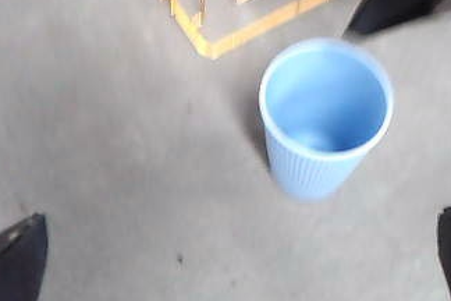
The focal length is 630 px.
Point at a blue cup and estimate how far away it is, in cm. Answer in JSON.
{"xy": [326, 95], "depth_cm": 46.0}
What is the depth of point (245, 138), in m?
0.506
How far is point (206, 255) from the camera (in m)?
0.460
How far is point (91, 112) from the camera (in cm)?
51.3
